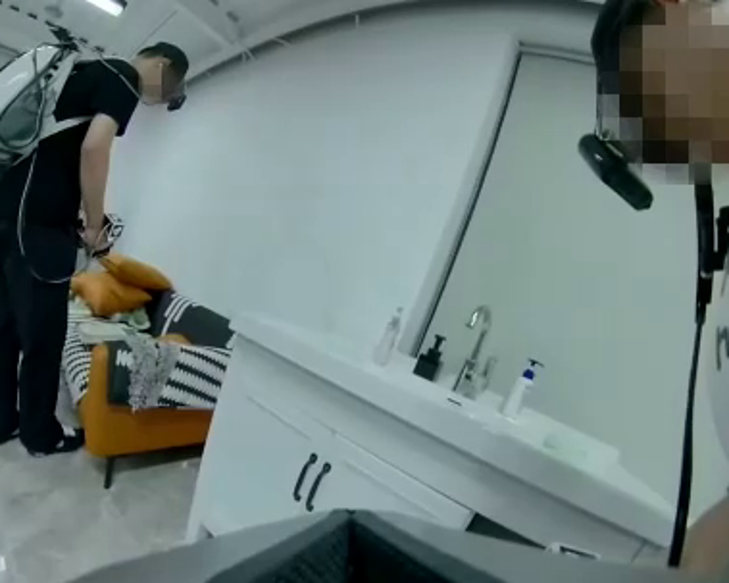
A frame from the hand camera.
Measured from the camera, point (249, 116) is 1.9 m away.
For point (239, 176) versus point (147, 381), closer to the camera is point (147, 381).
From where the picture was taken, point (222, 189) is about 1.8 m away.
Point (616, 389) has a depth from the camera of 0.8 m.
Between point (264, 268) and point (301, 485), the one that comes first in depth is point (301, 485).
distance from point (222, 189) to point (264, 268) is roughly 0.8 m
